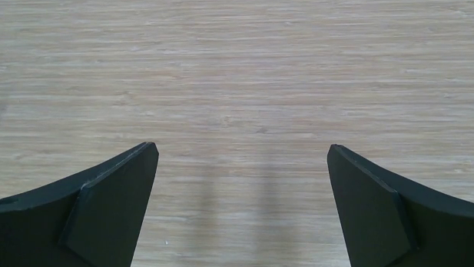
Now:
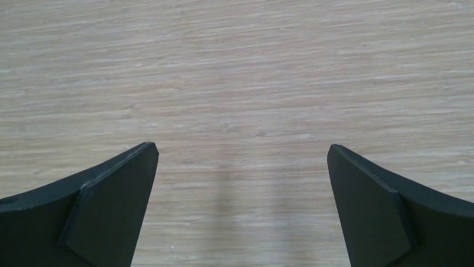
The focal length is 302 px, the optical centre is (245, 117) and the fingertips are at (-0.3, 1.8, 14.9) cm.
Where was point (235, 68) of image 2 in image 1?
[237, 60]
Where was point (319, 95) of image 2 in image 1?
[322, 94]
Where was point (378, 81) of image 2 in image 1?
[382, 84]
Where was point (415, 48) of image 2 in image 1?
[419, 53]
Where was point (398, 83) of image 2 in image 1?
[401, 88]
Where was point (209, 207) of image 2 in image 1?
[207, 203]
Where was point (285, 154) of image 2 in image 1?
[286, 152]
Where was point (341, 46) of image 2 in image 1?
[347, 46]
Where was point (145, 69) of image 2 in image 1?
[141, 54]
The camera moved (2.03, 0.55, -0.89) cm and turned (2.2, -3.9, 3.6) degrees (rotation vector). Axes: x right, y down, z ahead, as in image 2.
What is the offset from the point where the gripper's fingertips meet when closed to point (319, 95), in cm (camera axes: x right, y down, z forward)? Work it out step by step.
Same point in image 1: (322, 94)
Lens distortion: small
Corrected for the turn = (322, 94) rotated by (-2.2, 3.9, -3.6) degrees = (343, 100)
Disparity in x = 343 - 319 = 24 px
Pixels from centre = 343 - 245 = 98 px
Depth = (focal length * move right - pixels from centre * move ahead) / disparity = (302 * 2.03 - 98 * (-0.89)) / 24 = (613.06 - (-87.22)) / 24 = 700.28 / 24 = 29.2 cm
Right of the camera = (x - centre x) * depth / focal length = (319 - 245) * 29.2 / 302 = 7.2 cm
Down from the camera = (y - centre y) * depth / focal length = (95 - 117) * 29.2 / 302 = -2.1 cm
Offset = (right, down, depth) - fingertips = (7.2, -2.1, 29.2) - (-0.3, 1.8, 14.9) = (7.5, -3.9, 14.3) cm
Would closing now pinch that exact spot? no
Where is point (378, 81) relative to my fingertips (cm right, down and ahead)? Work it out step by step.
Same point in image 1: (382, 84)
Lens distortion: small
Corrected for the turn = (382, 84) rotated by (-2.2, 3.9, -3.6) degrees = (405, 85)
Disparity in x = 405 - 378 = 27 px
Pixels from centre = 405 - 245 = 160 px
Depth = (focal length * move right - pixels from centre * move ahead) / disparity = (302 * 2.03 - 160 * (-0.89)) / 27 = (613.06 - (-142.4)) / 27 = 755.46 / 27 = 28.0 cm
Right of the camera = (x - centre x) * depth / focal length = (378 - 245) * 28.0 / 302 = 12.3 cm
Down from the camera = (y - centre y) * depth / focal length = (81 - 117) * 28.0 / 302 = -3.3 cm
Offset = (right, down, depth) - fingertips = (12.3, -3.3, 28.0) - (-0.3, 1.8, 14.9) = (12.6, -5.1, 13.1) cm
Would closing now pinch that exact spot? no
